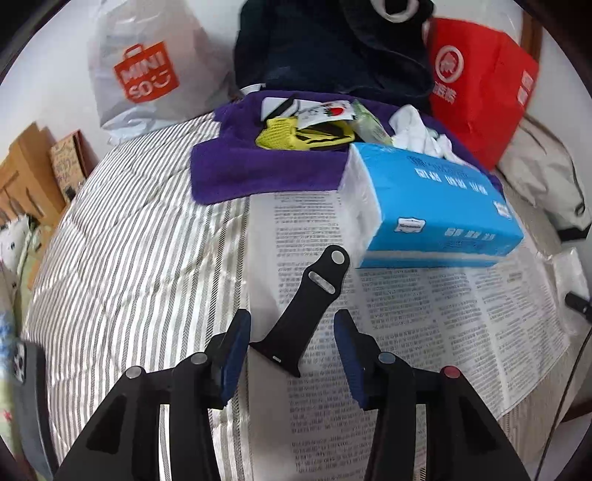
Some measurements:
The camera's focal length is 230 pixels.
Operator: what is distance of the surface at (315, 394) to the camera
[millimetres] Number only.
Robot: 109
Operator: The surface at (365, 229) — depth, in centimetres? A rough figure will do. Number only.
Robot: 14
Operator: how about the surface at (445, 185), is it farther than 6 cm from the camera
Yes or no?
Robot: yes
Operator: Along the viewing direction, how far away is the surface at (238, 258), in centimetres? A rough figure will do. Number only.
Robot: 16
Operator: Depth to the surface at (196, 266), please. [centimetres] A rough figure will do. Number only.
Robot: 16
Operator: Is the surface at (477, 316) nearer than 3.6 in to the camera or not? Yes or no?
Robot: no
